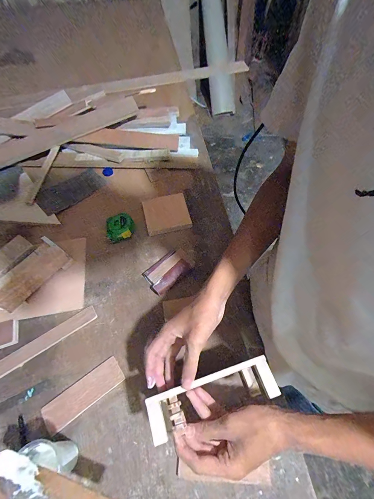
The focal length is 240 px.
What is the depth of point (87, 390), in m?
0.436
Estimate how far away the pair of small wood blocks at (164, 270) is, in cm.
55.4
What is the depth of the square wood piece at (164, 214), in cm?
63.6
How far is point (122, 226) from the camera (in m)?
0.593
